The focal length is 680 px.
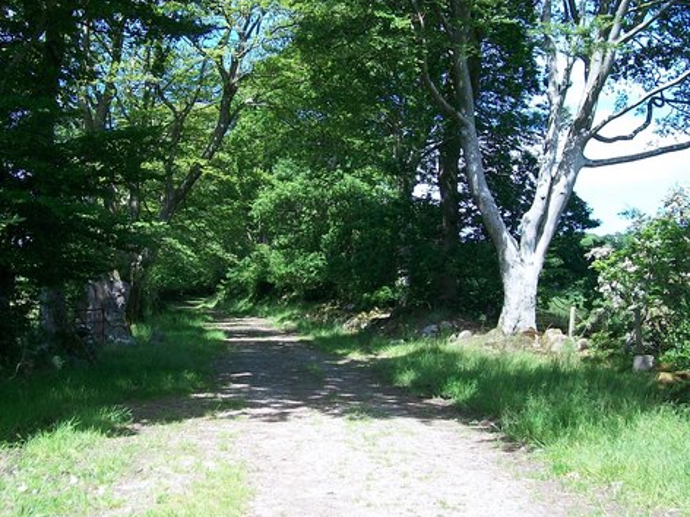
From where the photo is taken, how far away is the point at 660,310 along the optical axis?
12321mm

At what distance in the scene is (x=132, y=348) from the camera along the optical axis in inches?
611

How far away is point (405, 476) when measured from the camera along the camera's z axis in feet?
21.1

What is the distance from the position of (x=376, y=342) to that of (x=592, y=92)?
27.6 feet

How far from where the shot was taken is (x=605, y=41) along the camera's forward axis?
14.3m

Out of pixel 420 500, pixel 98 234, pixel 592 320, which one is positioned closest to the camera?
pixel 420 500

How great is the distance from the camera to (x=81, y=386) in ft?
31.5

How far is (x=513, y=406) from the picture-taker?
8955 mm

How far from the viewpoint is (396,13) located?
652 inches

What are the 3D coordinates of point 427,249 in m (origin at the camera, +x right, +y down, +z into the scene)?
(2.50, -0.29, 20.81)

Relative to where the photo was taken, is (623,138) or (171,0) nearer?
(171,0)

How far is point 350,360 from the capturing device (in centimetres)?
1684

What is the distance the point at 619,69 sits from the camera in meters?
18.8

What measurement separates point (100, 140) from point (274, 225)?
22.2 m

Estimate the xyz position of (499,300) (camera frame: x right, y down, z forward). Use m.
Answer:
(4.58, 1.24, 20.53)

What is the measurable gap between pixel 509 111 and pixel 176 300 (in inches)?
1513

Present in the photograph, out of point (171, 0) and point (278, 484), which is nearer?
point (278, 484)

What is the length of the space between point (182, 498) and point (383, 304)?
65.7 ft

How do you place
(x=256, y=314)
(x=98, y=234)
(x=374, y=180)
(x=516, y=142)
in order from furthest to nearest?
(x=256, y=314)
(x=374, y=180)
(x=516, y=142)
(x=98, y=234)

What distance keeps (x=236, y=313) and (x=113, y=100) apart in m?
23.4

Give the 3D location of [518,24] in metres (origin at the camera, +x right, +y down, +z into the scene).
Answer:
(4.62, -6.28, 18.39)

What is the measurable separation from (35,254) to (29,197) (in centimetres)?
152

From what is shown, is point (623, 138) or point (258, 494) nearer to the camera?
point (258, 494)
